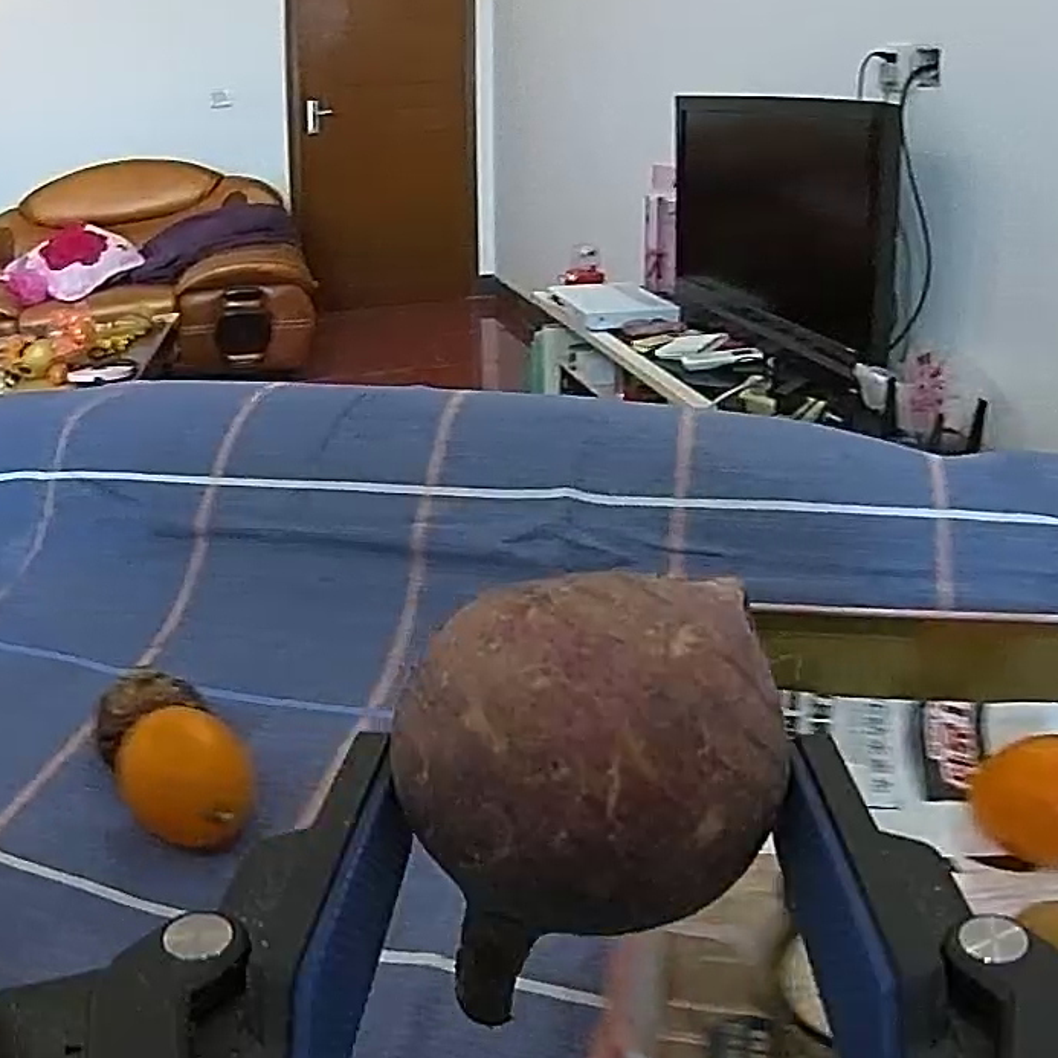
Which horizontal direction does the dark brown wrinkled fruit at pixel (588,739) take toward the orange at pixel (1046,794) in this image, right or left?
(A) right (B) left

(A) right

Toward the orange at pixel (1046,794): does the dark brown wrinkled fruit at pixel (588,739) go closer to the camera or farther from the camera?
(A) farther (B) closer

(A) farther

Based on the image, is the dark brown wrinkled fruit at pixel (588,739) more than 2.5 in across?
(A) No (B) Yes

(A) No

